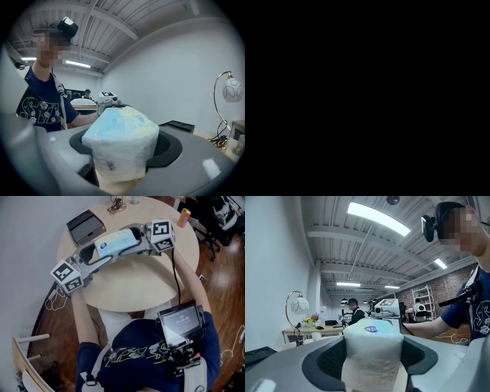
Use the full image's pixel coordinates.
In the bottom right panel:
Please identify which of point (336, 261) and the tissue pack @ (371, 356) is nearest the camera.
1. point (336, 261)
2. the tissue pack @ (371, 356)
2. the tissue pack @ (371, 356)
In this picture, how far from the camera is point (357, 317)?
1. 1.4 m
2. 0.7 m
1. 1.4 m
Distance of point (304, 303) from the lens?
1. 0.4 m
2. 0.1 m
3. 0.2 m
1. 0.4 m
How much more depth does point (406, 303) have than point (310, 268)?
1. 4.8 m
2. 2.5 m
2. 2.5 m
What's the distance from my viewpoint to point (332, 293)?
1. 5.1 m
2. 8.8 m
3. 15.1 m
1. 5.1 m
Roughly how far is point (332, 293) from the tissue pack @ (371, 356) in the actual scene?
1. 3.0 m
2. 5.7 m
2. 5.7 m
